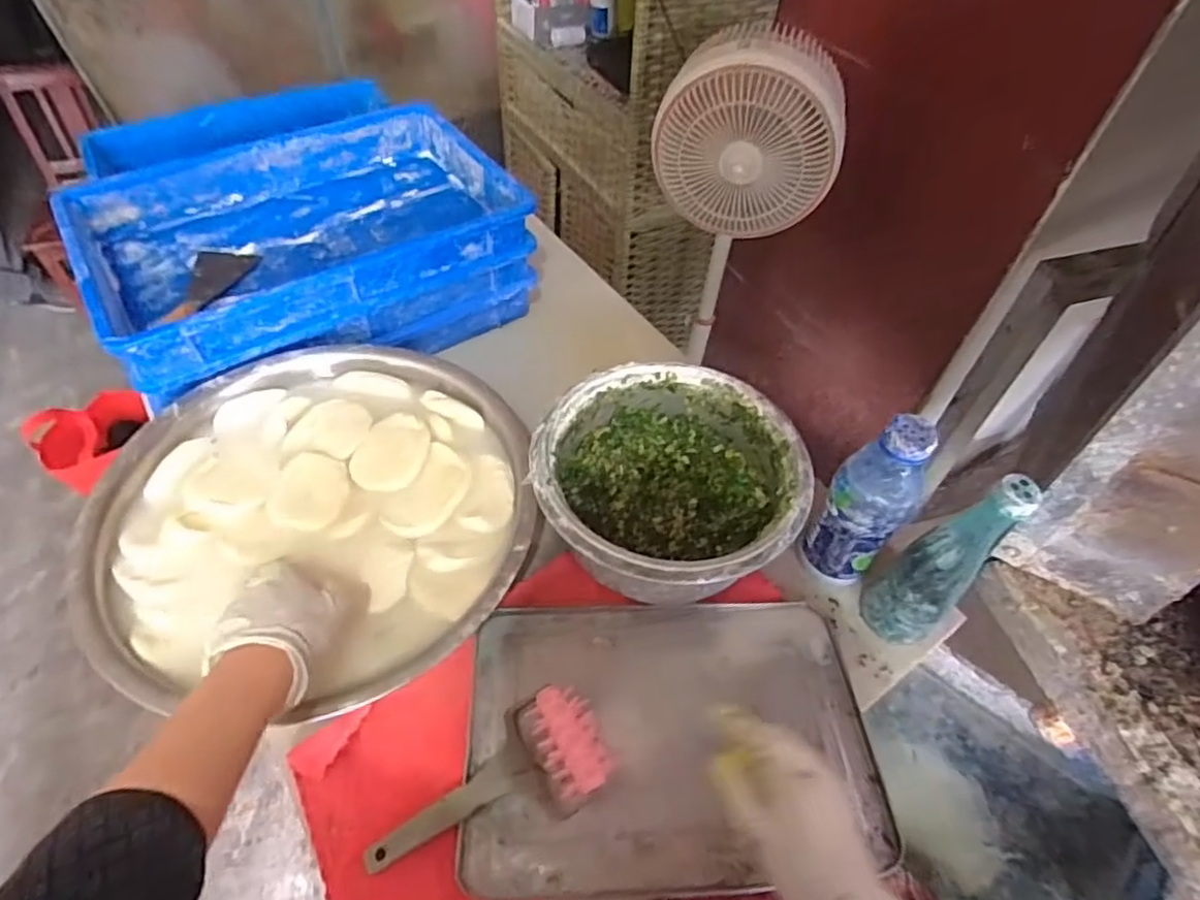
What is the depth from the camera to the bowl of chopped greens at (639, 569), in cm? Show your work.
Opposite edges: (528, 482), (815, 482)
Physical size across the view ≈ 28.0 cm
Size in the image = 815 - 528 = 287 px
Focal length ≈ 650 px
Depth = focal length · physical size / size in the image = 650 · 28.0 / 287 = 63.4 cm
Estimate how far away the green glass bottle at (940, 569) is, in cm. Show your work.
Opposite edges: (1027, 476), (873, 632)
Physical size across the view ≈ 18.7 cm
Size in the image = √((1027 - 873)² + (632 - 476)²) = 219 px
Depth = focal length · physical size / size in the image = 650 · 18.7 / 219 = 55.5 cm
